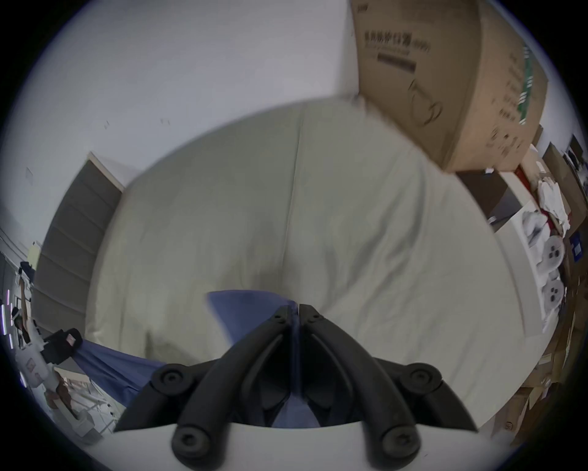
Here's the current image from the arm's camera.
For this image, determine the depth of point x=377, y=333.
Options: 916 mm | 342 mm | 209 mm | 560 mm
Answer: 209 mm
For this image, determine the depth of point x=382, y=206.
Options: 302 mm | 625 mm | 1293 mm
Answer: 302 mm
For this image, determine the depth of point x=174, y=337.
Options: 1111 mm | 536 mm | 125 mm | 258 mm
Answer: 258 mm
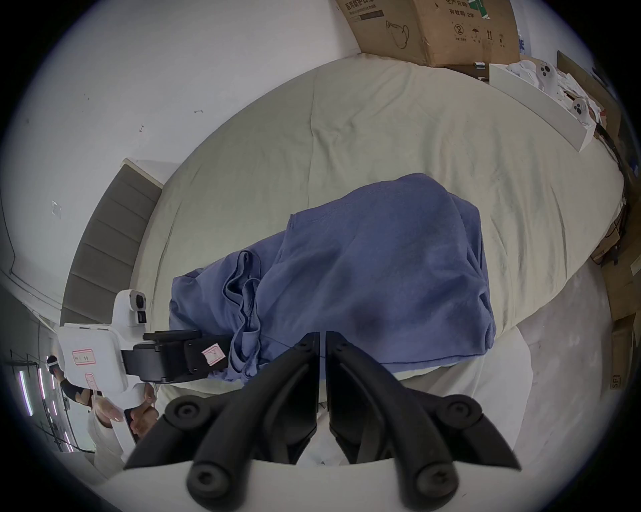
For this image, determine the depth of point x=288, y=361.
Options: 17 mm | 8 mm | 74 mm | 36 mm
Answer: 74 mm
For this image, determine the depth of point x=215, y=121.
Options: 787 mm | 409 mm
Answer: 787 mm
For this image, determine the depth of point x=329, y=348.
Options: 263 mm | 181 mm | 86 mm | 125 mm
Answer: 86 mm
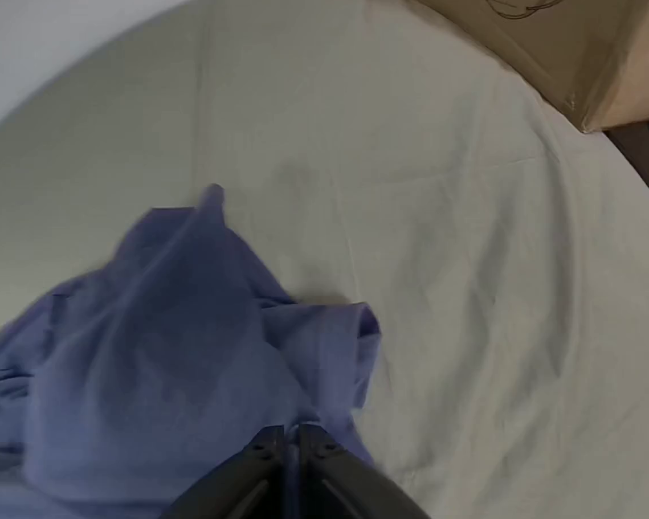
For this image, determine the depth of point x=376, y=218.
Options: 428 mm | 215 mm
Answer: 215 mm
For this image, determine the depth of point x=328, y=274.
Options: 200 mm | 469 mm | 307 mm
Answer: 200 mm
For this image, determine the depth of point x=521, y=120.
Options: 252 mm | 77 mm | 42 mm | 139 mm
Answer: 252 mm
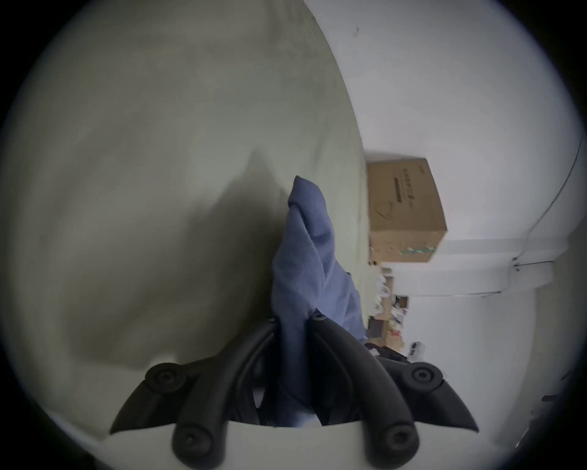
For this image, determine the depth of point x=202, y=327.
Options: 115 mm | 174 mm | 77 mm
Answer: 77 mm
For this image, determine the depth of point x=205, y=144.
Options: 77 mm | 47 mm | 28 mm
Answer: 77 mm
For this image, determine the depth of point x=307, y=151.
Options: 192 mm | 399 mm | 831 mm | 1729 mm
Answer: 192 mm
